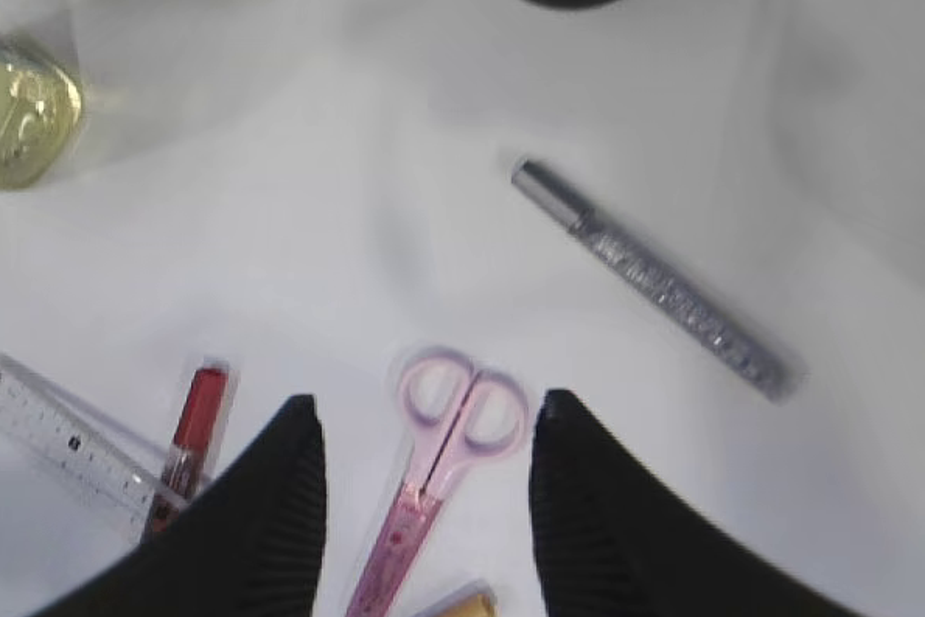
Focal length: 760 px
Q1. What's the depth of the pink scissors in this frame in centimeters?
A1. 30.9 centimetres

Q2. Would the gripper have to move left or right to meet the ruler?
A2. left

Q3. How far across, left or right, is the pink scissors from the jaws in centimeters?
A3. 0.7 centimetres to the right

Q4. Quick check: fingertips to the silver glue pen, along the approach axis, how far in centimeters?
A4. 15.8 centimetres

Q5. Find how much the pink scissors is above or below the end effector axis, per the wrist camera. [centimeters]
A5. 14.3 centimetres down

Q6. Would the ruler remain out ahead of the end effector after it moves 31 centimetres forward? (yes/no)
A6. no

Q7. left or right for the silver glue pen
A7. right

